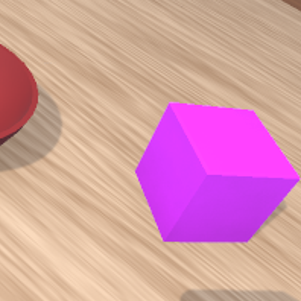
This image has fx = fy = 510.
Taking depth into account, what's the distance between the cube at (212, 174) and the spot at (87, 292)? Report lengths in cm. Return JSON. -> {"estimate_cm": 7.6}
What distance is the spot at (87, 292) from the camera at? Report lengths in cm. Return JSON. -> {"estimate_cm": 21.9}
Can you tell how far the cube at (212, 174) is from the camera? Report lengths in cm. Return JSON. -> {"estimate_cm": 23.2}
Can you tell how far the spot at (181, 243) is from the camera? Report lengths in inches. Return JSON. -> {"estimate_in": 10.4}
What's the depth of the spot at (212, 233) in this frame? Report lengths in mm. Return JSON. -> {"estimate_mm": 266}
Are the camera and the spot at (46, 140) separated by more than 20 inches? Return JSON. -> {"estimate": false}
